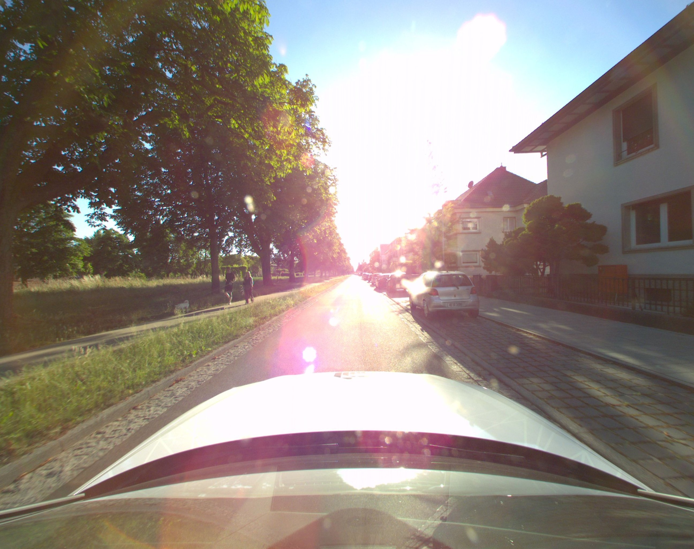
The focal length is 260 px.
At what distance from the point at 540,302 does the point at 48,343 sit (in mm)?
13796

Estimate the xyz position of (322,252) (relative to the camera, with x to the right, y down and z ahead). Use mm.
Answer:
(-5050, -3504, 44955)

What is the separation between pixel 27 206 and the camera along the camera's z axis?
6.60 metres

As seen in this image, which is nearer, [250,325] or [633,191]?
[250,325]

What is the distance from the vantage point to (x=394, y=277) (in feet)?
63.4

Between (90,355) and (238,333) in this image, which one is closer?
(90,355)

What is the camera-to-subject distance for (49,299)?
36.8ft

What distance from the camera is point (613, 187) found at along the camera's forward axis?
31.4 ft

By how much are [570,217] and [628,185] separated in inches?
69.8

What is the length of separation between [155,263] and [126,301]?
41380 mm

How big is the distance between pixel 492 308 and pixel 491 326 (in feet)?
9.35

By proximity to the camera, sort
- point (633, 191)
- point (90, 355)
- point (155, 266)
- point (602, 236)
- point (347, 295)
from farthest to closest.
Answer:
point (155, 266) → point (347, 295) → point (602, 236) → point (633, 191) → point (90, 355)

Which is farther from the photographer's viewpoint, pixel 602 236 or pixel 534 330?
pixel 602 236

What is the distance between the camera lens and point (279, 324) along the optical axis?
7963 mm

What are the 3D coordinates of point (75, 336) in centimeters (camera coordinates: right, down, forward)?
(-654, 149, 615)

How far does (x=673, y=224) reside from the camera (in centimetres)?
952

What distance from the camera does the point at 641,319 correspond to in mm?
6002

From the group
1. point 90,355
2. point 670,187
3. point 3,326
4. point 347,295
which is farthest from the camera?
point 347,295

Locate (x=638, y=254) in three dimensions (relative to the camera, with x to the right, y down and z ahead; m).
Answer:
(9.70, -0.61, 8.79)

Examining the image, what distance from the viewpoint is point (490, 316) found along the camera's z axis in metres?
7.97

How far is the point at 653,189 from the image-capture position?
8228 mm

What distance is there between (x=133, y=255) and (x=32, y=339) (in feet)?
132

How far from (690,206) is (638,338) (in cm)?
565
